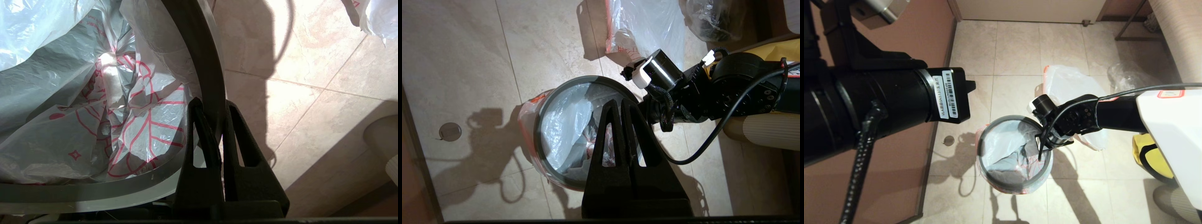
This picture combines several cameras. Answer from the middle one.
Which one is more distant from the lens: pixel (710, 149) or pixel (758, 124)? pixel (710, 149)
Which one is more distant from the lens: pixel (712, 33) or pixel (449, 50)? pixel (712, 33)
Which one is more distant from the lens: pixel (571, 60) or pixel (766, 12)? pixel (766, 12)
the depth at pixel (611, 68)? approximately 77.8 cm
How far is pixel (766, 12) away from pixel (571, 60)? approximately 88.0 cm
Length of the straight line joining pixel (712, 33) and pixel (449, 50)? approximately 95.6 cm
